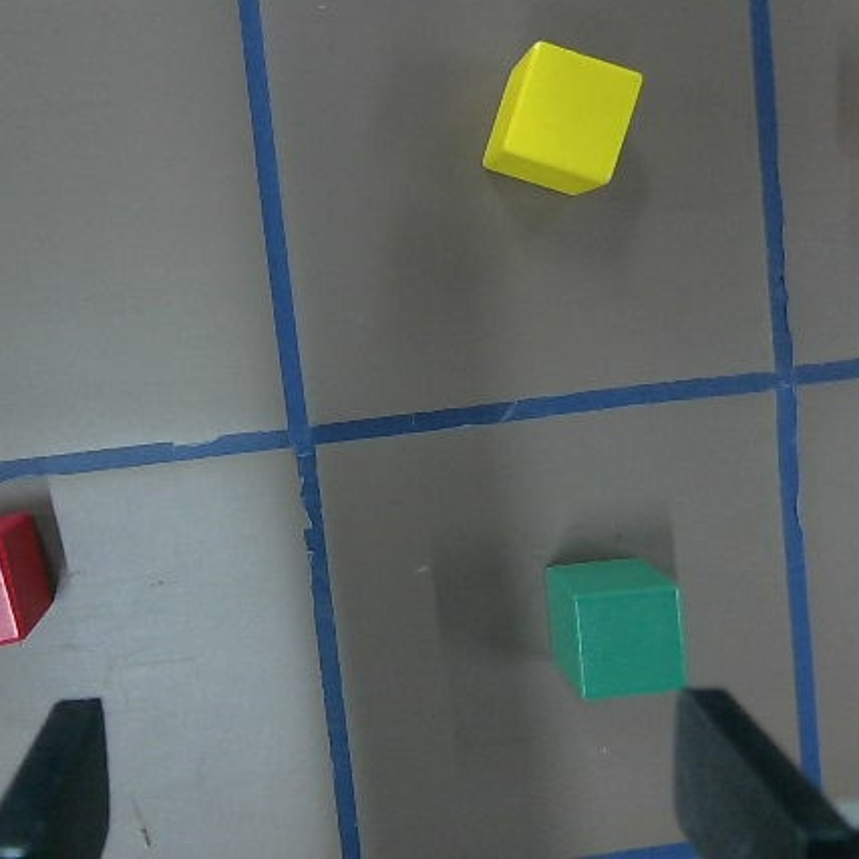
is the green cube seen at <612, 608> on the left or right of the robot's hand in this shot?
Right.
Quick check: is the yellow cube seen at <558, 133> on the right side of the gripper? Answer yes or no.
Yes.
To place the green cube seen at <612, 608> at the yellow cube seen at <558, 133>, would a person move it down or up in the picture?
Up.
Quick check: if the gripper pushes 0.2 m straight ahead, do the fingertips stop short of the yellow cube seen at <558, 133>? Answer yes or no.
Yes.
If the gripper moves 0.2 m straight forward, do its fingertips overshoot the position level with the green cube seen at <612, 608>? Answer yes or no.
No.
